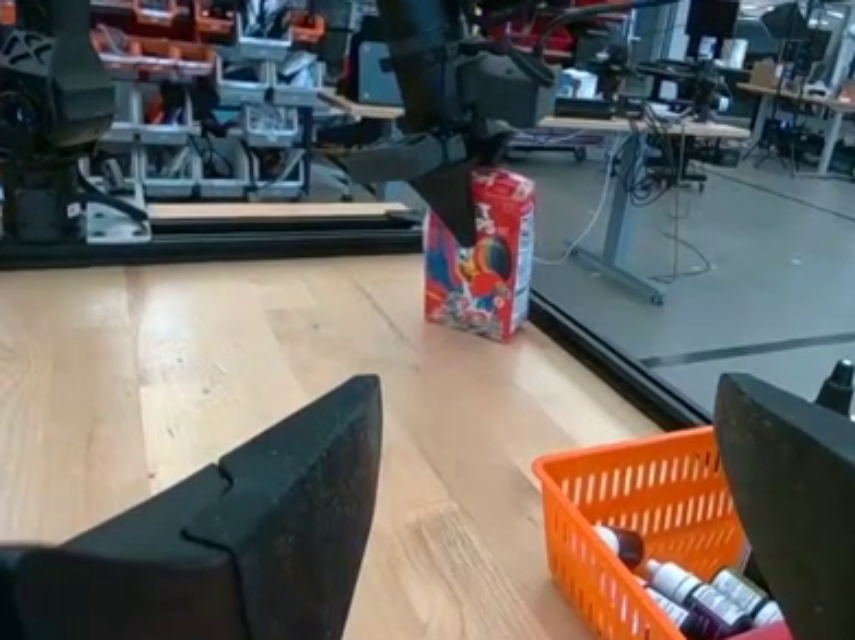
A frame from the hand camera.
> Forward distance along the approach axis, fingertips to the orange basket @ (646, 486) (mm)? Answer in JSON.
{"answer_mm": 182}
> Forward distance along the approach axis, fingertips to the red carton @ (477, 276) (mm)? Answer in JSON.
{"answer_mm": 411}
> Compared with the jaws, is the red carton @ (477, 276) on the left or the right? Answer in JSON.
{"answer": "left"}
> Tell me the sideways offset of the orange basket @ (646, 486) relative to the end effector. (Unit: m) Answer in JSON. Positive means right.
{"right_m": 0.069}
